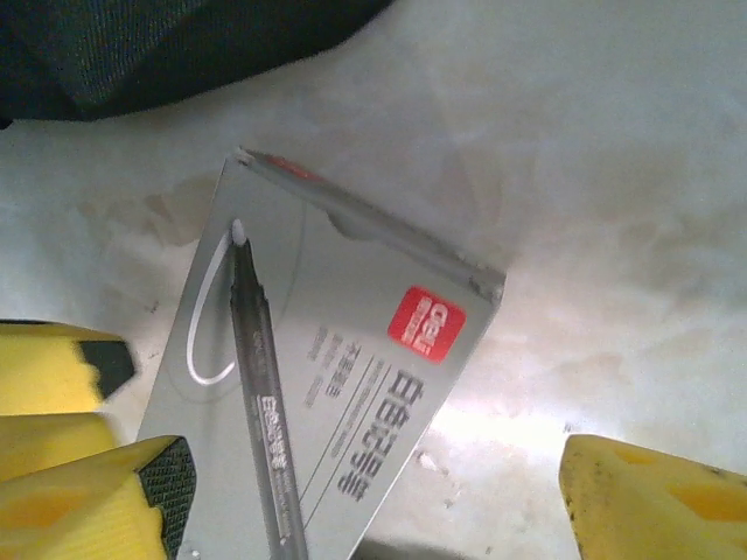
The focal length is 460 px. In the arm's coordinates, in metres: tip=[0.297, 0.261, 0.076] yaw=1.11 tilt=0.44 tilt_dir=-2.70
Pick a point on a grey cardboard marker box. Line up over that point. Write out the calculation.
Grey cardboard marker box: pixel (382, 312)
Where the gripper would land: (414, 400)
Gap right in the image ≈ -0.008 m
Gap up in the image ≈ 0.024 m
Image right, in the arm's axes = (cos(yaw), sin(yaw)) = (cos(1.11), sin(1.11)) = (0.445, 0.896)
Image up, in the arm's axes = (-sin(yaw), cos(yaw)) = (-0.896, 0.445)
Move = gap right · image right + gap up · image up = -0.008 · (0.445, 0.896) + 0.024 · (-0.896, 0.445) = (-0.025, 0.004) m
Target = tip + move = (0.297, 0.261) + (-0.025, 0.004) = (0.272, 0.265) m
Length of the move = √((-0.025)² + 0.004²) = 0.025 m
Already lined up (within 0.02 m)? 0.025 ≥ 0.02, so no
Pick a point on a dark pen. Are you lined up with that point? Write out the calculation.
Dark pen: pixel (250, 308)
Where the gripper would land: (414, 400)
Gap right in the image ≈ -0.048 m
Gap up in the image ≈ 0.022 m
Image right, in the arm's axes = (cos(yaw), sin(yaw)) = (cos(1.11), sin(1.11)) = (0.445, 0.896)
Image up, in the arm's axes = (-sin(yaw), cos(yaw)) = (-0.896, 0.445)
Move = gap right · image right + gap up · image up = -0.048 · (0.445, 0.896) + 0.022 · (-0.896, 0.445) = (-0.041, -0.033) m
Target = tip + move = (0.297, 0.261) + (-0.041, -0.033) = (0.256, 0.228) m
Length of the move = √((-0.041)² + (-0.033)²) = 0.053 m
Lined up (within 0.02 m)? 0.053 ≥ 0.02, so no
